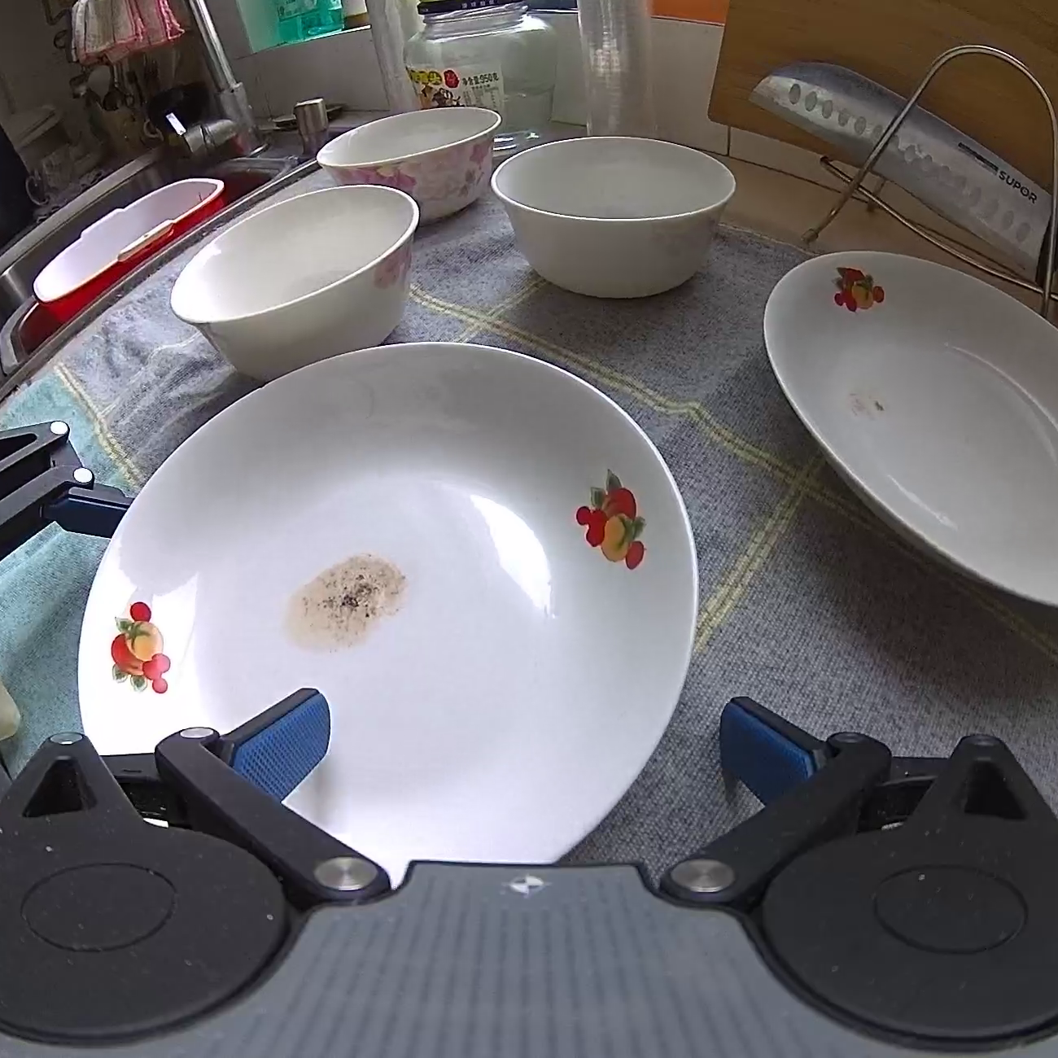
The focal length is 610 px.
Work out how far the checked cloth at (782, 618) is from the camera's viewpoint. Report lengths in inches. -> About 6.5 in.
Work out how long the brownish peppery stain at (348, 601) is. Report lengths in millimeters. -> About 38 mm.
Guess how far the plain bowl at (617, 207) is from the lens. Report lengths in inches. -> About 10.7 in.
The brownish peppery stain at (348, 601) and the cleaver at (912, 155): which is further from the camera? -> The cleaver.
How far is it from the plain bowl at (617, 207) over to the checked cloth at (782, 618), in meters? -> About 0.226 m.
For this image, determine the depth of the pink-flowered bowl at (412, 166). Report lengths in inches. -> About 10.4 in.
